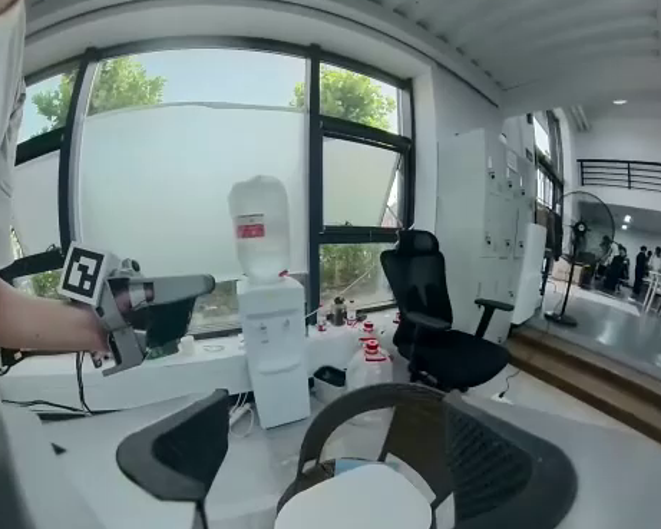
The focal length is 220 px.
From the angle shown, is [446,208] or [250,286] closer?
[250,286]

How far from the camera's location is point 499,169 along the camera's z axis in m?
1.265

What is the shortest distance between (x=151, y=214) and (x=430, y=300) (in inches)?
73.90

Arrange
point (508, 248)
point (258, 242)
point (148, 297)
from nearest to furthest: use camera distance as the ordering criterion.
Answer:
point (148, 297), point (258, 242), point (508, 248)

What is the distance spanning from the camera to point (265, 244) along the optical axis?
925mm

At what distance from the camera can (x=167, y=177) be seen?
1.148 meters

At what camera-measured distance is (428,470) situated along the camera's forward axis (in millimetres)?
420

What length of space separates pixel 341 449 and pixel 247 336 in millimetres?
789

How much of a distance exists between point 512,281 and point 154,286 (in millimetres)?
2271

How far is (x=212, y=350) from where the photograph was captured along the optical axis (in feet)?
3.923

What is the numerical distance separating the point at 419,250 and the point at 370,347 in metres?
0.721

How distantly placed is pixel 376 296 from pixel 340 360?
752mm

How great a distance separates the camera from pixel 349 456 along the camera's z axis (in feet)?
2.804

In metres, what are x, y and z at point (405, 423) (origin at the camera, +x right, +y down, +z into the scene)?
(0.226, 0.470, 0.524)

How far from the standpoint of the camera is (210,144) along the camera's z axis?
4.020ft

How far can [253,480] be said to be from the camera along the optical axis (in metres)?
0.682

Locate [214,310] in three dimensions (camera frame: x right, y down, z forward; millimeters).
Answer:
(-828, 314, 1400)

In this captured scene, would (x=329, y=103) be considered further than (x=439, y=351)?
Yes

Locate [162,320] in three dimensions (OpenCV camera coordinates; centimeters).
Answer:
(-22.6, 7.0, 24.0)

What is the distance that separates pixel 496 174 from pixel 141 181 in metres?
2.349

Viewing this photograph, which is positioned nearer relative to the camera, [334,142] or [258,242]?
[258,242]

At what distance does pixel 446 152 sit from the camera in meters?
1.474

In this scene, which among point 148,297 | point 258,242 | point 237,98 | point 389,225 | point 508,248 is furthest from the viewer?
point 389,225
